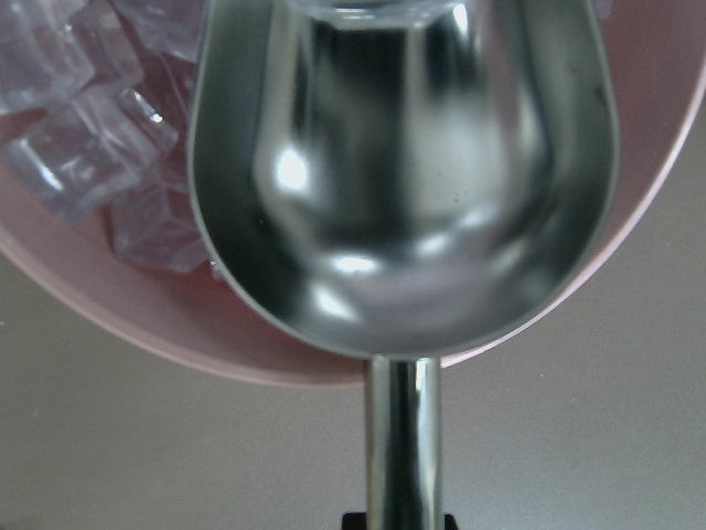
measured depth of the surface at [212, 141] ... 12.3 centimeters
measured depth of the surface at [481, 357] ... 23.8 centimeters
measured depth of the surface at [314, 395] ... 22.2 centimeters
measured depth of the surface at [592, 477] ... 25.8 centimeters
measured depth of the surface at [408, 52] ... 13.3 centimeters
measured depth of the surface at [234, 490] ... 21.8 centimeters
